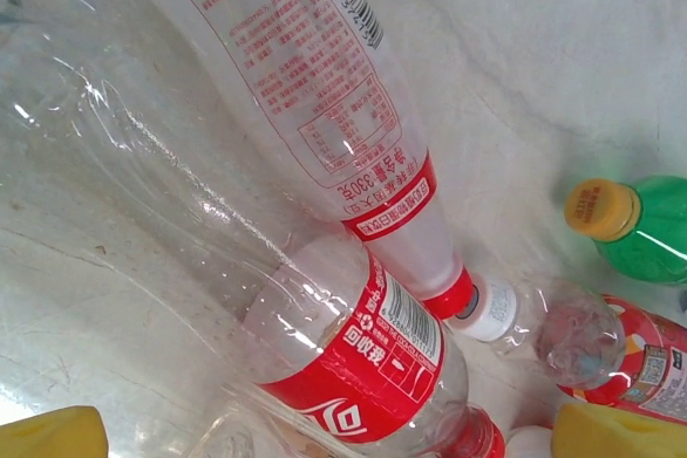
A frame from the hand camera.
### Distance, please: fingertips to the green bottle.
8.9in.

